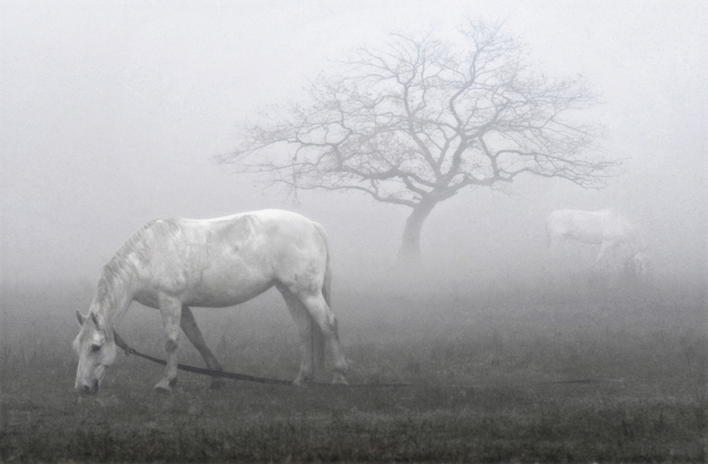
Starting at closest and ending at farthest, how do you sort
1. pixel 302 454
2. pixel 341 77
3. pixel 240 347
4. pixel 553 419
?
pixel 302 454
pixel 553 419
pixel 240 347
pixel 341 77

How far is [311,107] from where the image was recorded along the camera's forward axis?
25.1 metres

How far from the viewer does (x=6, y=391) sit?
27.1ft

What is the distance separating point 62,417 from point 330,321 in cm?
312

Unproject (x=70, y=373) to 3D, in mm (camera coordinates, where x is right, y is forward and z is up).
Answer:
(-3281, 9195, -1644)

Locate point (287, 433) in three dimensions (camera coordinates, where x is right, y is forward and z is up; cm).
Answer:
(-50, 601, -152)

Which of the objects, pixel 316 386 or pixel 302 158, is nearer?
pixel 316 386

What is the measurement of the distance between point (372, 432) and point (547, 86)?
2157cm

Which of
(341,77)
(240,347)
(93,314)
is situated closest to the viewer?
(93,314)

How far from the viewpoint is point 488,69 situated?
26422mm

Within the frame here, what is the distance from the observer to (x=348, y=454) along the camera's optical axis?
17.8 ft

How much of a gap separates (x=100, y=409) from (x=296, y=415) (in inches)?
71.0

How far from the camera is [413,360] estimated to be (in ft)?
32.4

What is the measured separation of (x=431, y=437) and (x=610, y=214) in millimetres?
22620

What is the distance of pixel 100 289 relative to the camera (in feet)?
26.2

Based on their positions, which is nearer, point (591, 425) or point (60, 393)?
point (591, 425)

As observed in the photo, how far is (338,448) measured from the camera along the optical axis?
550 centimetres

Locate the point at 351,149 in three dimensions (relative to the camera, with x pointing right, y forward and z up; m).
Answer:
(-0.08, 24.39, 2.54)

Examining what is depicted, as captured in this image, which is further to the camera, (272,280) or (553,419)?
(272,280)

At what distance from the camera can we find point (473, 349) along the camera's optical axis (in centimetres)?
1062

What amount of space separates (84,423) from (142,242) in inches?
96.0

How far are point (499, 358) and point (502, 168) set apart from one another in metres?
15.5

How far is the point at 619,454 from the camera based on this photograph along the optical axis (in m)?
5.47
